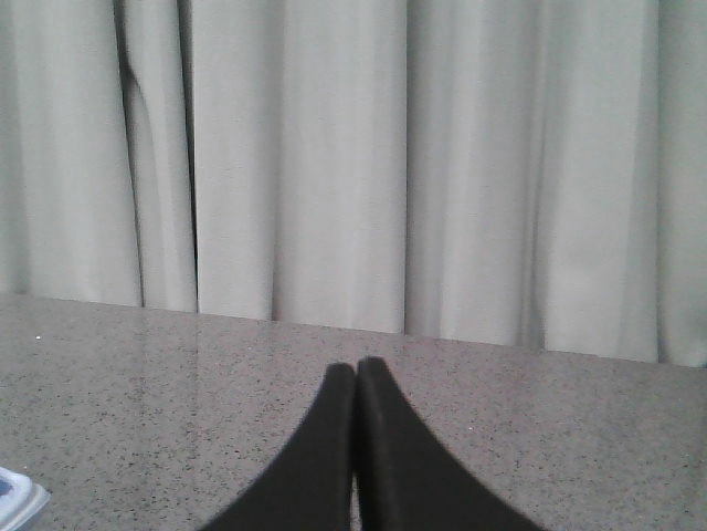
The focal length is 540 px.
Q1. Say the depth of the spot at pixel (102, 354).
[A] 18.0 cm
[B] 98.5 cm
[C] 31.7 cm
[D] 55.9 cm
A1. [D] 55.9 cm

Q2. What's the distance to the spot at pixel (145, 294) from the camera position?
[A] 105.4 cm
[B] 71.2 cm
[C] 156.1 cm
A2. [B] 71.2 cm

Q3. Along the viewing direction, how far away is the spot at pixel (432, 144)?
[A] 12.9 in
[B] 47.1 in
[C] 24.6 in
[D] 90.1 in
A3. [C] 24.6 in

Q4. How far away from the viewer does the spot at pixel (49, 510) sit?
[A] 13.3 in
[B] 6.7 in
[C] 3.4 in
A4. [A] 13.3 in

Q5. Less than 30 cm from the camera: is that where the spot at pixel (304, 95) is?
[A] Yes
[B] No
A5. [B] No

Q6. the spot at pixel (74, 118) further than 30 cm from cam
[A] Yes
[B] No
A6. [A] Yes

